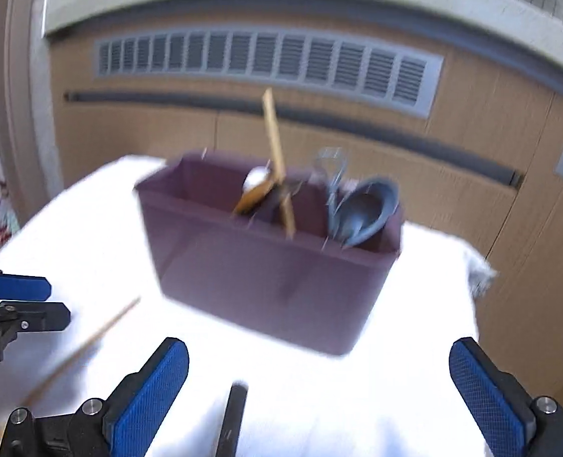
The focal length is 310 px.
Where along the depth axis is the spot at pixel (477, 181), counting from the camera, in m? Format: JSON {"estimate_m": 0.341}
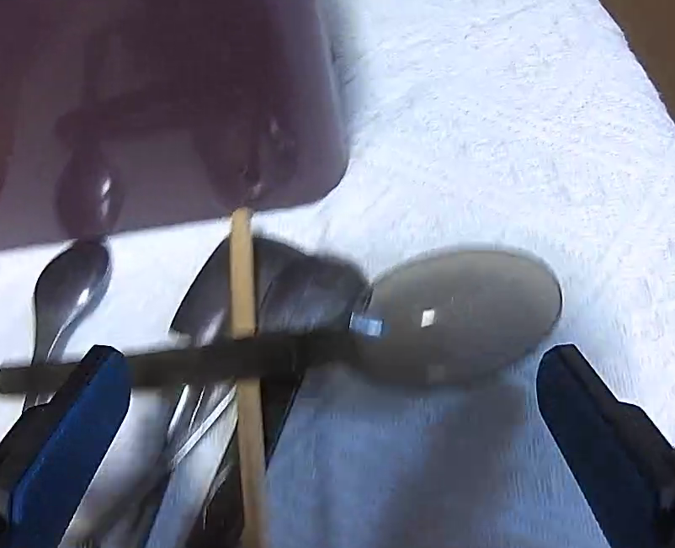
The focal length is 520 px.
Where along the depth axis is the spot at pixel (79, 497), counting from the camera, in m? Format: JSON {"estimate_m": 0.082}
